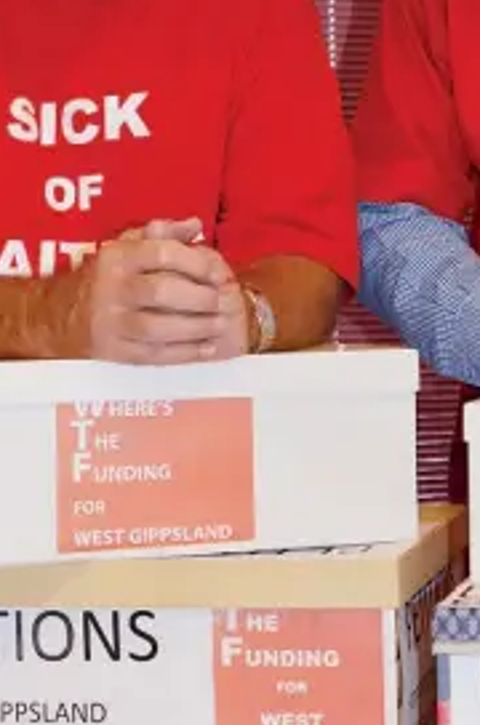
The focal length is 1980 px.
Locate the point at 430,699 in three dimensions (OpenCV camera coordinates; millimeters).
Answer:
(136, 240, 1404)

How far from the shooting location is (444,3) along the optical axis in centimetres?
193

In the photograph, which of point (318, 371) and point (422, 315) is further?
point (422, 315)

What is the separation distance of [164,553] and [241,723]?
0.41 feet

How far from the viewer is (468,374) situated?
1771mm

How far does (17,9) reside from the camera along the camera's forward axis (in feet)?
5.76

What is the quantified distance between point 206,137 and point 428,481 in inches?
64.8

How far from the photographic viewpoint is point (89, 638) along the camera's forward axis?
1.35m

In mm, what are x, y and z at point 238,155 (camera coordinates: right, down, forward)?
(-1, -181, 1736)

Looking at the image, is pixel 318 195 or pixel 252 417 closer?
pixel 252 417

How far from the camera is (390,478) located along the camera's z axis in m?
1.37

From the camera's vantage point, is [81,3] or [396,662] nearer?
[396,662]

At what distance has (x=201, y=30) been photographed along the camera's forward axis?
1753mm

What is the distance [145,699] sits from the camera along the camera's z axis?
1.34m

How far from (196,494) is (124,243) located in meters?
0.19

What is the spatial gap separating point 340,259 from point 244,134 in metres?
0.14

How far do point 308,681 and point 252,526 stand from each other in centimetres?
11

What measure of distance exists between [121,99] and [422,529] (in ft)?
1.73

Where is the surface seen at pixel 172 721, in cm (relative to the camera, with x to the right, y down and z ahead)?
(-5, 24, 134)

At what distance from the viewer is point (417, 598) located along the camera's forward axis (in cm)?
136

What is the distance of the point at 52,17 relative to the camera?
1.75m
